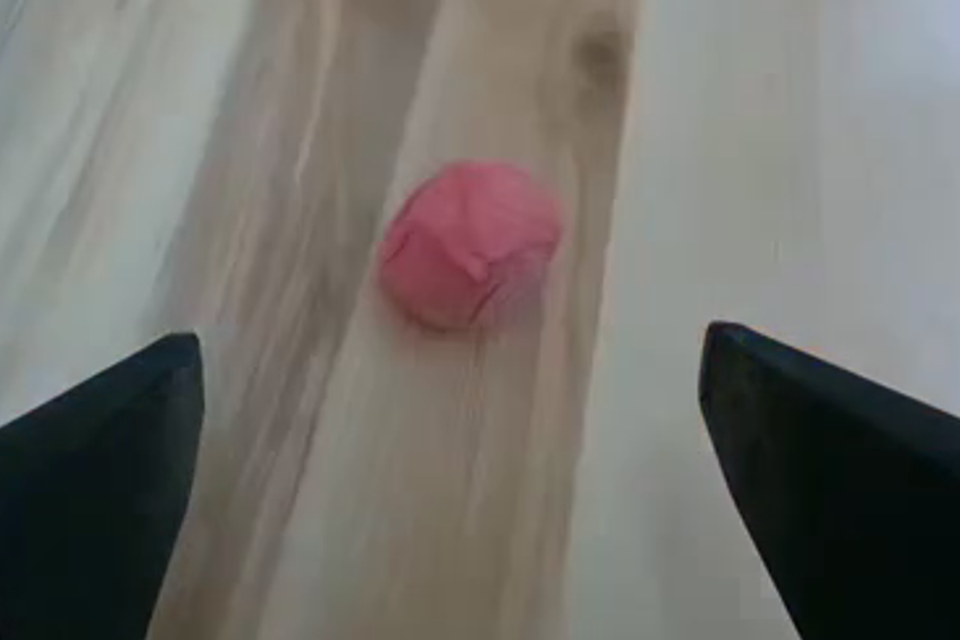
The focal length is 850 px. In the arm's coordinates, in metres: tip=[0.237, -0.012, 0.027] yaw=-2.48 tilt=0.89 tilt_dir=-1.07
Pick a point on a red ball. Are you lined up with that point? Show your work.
Red ball: at (470, 245)
Going straight down, the gripper lands at: (392, 441)
Error right in the image ~ 0.008 m
Error up in the image ~ 0.025 m
Image right, in the arm's axes = (cos(yaw), sin(yaw)) = (cos(-2.48), sin(-2.48)) = (-0.789, -0.614)
Image up, in the arm's axes = (-sin(yaw), cos(yaw)) = (0.614, -0.789)
Move = error right * image right + error up * image up = 0.008 * (-0.789, -0.614) + 0.025 * (0.614, -0.789) = (0.009, -0.025) m
Target = tip + move = (0.237, -0.012) + (0.009, -0.025) = (0.246, -0.037) m
Length of the move = sqrt(0.009**2 + (-0.025)**2) = 0.027 m
Lined up (within 0.02 m)? 0.027 >= 0.02, so no
